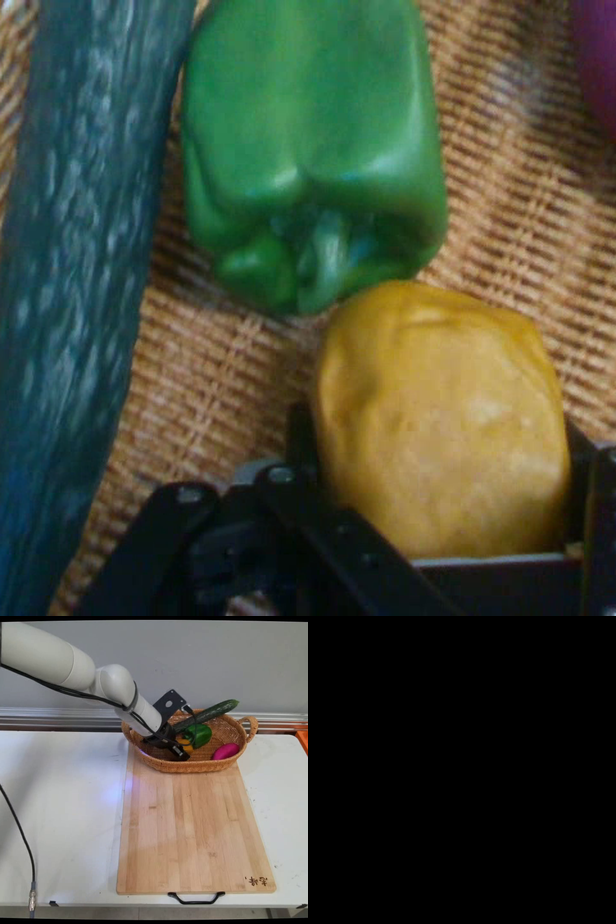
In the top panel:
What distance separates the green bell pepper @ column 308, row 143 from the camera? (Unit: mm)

Approx. 176 millimeters

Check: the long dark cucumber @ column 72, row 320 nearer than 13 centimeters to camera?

No

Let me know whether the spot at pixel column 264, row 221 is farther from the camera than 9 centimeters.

Yes

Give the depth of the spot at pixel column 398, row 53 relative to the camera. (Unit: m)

Approx. 0.182 meters

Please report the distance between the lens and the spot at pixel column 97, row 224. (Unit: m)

Approx. 0.180 meters

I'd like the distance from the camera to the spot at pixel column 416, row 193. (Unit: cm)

Approx. 18.1 centimeters

